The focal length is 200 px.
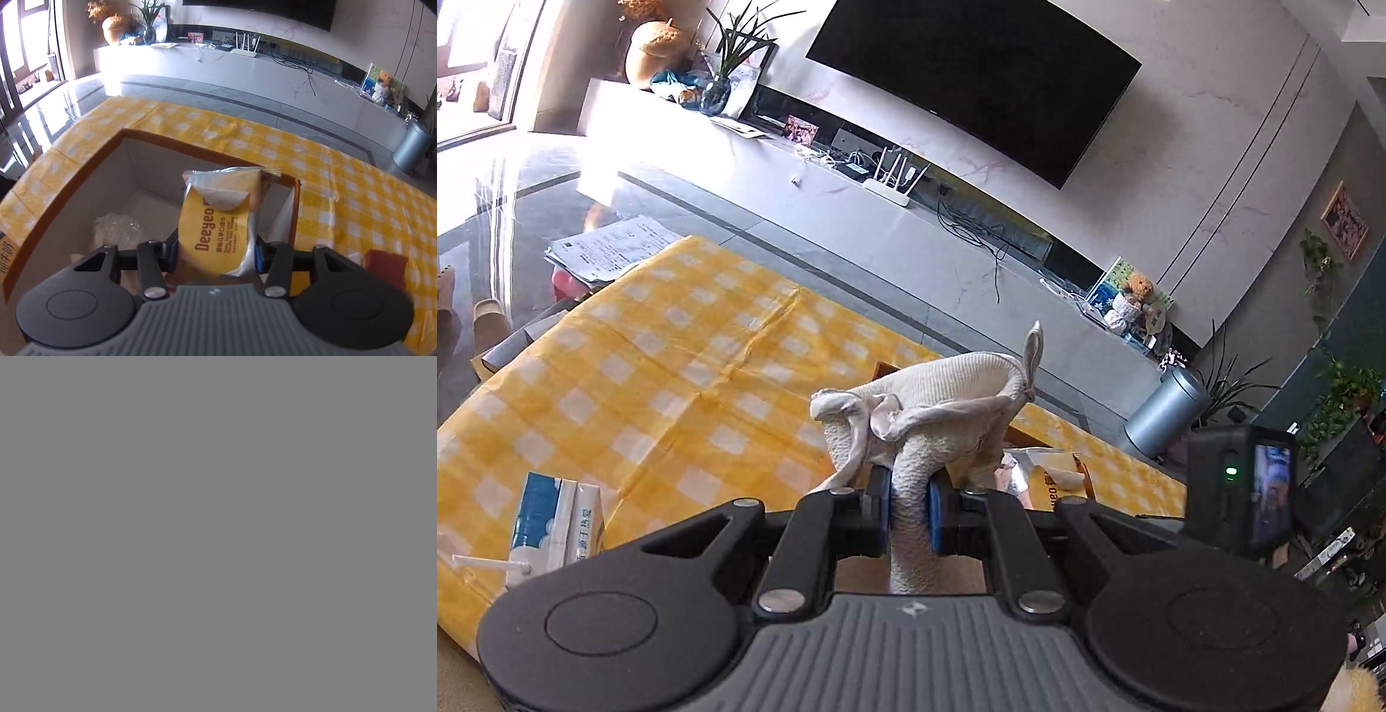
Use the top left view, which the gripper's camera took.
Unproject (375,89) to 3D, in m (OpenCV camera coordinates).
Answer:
(1.303, -0.776, 1.148)

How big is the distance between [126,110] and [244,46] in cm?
139.1

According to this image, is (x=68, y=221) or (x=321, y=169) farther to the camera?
(x=321, y=169)

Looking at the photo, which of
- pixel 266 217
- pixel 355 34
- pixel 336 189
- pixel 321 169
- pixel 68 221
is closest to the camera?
pixel 68 221

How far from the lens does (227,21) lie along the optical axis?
1315mm

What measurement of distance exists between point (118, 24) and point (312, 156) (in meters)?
2.115

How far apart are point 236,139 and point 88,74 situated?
2309mm

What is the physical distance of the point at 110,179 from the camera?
227 mm

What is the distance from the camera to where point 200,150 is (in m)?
0.209

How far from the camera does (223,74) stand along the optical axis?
1.458 metres

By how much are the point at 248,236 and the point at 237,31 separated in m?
1.826

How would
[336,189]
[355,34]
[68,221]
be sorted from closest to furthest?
[68,221], [336,189], [355,34]

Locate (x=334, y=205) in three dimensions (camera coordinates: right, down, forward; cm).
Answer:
(20.8, 3.7, 31.4)

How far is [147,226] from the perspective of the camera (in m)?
0.263

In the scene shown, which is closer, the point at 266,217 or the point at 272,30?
the point at 266,217

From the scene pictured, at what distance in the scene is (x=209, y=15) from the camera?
131.5cm

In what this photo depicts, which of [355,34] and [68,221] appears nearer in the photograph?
[68,221]

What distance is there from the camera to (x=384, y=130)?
121.2cm

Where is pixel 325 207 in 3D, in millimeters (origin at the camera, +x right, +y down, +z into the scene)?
(187, 39, 312)

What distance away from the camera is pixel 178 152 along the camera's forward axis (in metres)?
0.220

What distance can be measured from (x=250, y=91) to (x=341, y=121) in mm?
774

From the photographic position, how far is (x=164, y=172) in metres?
0.252

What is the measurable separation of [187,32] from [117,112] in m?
1.607
